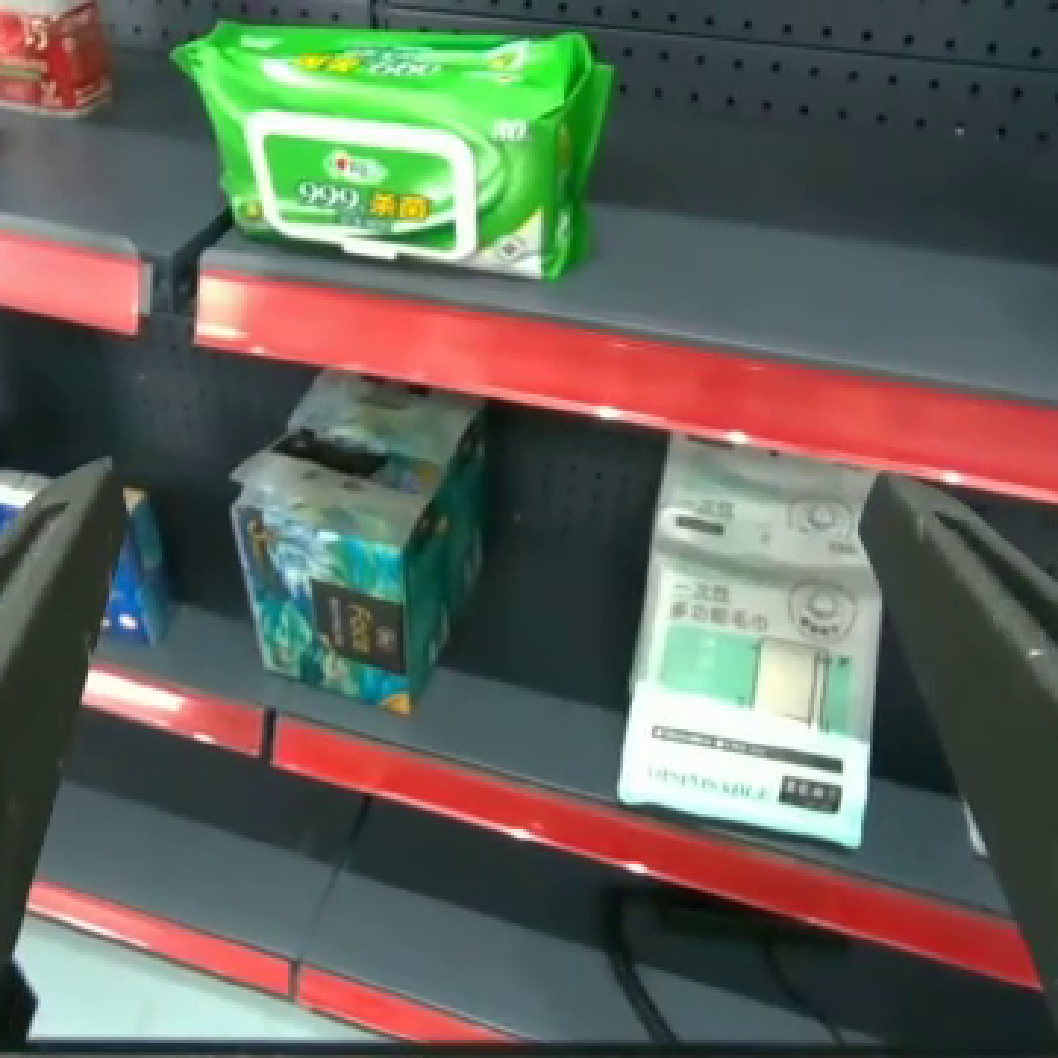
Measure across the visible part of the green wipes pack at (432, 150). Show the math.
Physical size: about 18.3 cm
Edges: (218, 144), (591, 156)
Apparent size = sqrt((591 - 218)^2 + (156 - 144)^2) = 373 px
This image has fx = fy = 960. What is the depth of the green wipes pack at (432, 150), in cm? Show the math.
Distance from the camera = focal length * physical size / apparent size = 960 * 18.3 / 373 = 47.1 cm
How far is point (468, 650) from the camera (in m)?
0.814
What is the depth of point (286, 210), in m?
0.489
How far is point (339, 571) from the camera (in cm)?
67.5
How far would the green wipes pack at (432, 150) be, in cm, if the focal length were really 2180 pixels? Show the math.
Distance from the camera = focal length * physical size / apparent size = 2180 * 18.3 / 373 = 107.0 cm
